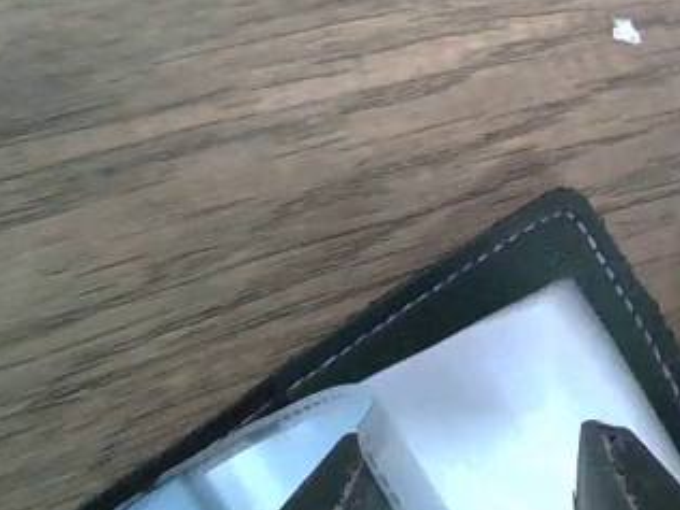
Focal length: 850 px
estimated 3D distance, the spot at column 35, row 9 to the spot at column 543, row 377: 4 inches
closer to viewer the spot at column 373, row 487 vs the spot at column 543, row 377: the spot at column 373, row 487
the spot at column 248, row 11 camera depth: 6 inches
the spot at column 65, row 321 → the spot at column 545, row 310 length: 3 inches
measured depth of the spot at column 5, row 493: 5 inches
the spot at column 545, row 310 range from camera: 5 inches
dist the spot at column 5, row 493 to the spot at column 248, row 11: 3 inches
